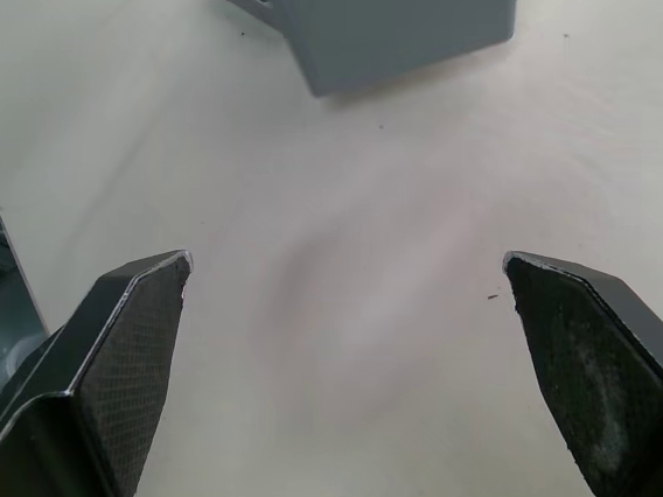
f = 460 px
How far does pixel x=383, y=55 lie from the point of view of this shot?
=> 14.5 centimeters
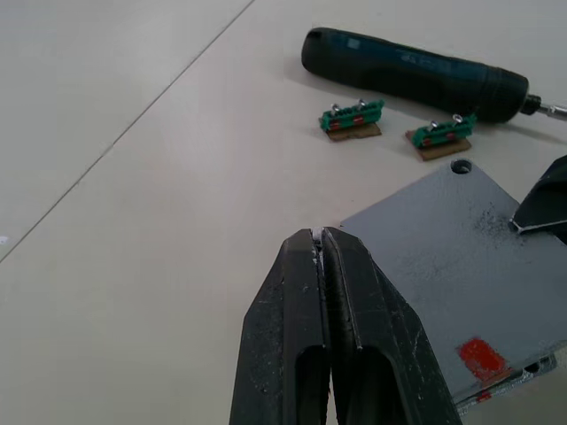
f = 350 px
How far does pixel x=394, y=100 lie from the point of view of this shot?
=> 28.4 centimeters
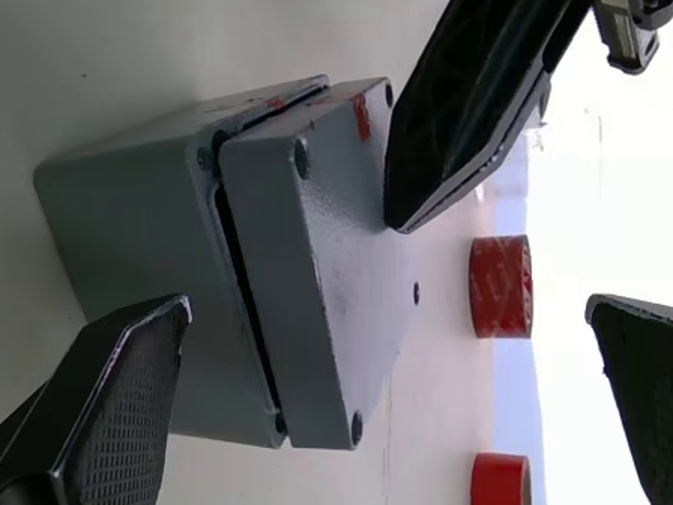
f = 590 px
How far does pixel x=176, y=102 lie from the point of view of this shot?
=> 17.3 centimeters
